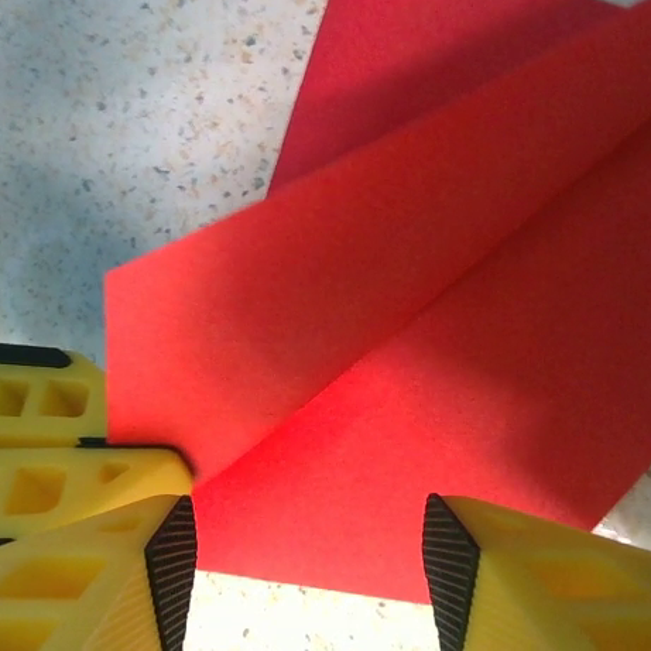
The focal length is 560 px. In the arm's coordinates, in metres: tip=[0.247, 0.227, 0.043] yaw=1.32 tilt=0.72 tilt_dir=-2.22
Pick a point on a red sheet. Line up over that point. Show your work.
Red sheet: at (507, 397)
Going straight down, the gripper lands at: (407, 454)
Gap right in the picture ≈ 0.020 m
Gap up in the picture ≈ 0.018 m
Picture right, in the arm's axes = (cos(yaw), sin(yaw)) = (cos(1.32), sin(1.32)) = (0.248, 0.969)
Picture up, in the arm's axes = (-sin(yaw), cos(yaw)) = (-0.969, 0.248)
Move = gap right × picture right + gap up × picture up = 0.020 × (0.248, 0.969) + 0.018 × (-0.969, 0.248) = (-0.012, 0.024) m
Target = tip + move = (0.247, 0.227) + (-0.012, 0.024) = (0.235, 0.251) m
Length of the move = √((-0.012)² + 0.024²) = 0.027 m
Lined up before moving (within 0.02 m)? 0.027 ≥ 0.02, so no
